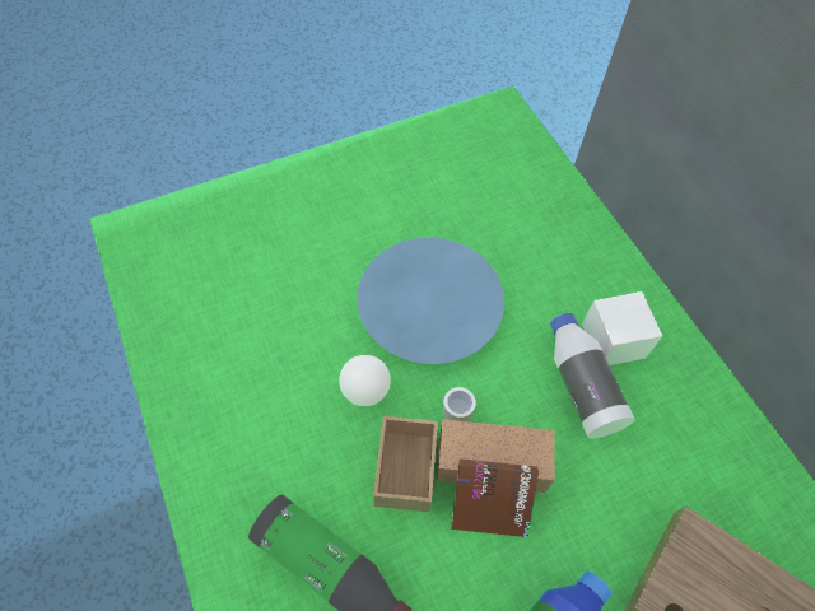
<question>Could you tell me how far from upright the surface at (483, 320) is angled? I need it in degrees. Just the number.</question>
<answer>75</answer>
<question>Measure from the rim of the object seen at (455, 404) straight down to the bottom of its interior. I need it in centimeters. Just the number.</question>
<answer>2.4</answer>
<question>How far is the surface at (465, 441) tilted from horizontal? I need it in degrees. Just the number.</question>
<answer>0</answer>
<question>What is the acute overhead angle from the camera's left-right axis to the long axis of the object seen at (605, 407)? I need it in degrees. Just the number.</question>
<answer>74</answer>
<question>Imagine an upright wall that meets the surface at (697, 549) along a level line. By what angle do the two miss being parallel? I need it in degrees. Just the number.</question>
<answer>90</answer>
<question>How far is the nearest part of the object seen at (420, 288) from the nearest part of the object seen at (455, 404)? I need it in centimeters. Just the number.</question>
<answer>3.7</answer>
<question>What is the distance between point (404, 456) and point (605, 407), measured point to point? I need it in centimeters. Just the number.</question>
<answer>22.0</answer>
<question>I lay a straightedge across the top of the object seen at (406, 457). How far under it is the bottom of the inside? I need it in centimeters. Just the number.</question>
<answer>4.1</answer>
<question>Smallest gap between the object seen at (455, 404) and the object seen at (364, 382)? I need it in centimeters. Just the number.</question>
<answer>6.2</answer>
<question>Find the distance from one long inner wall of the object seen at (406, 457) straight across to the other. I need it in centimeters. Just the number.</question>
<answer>5.1</answer>
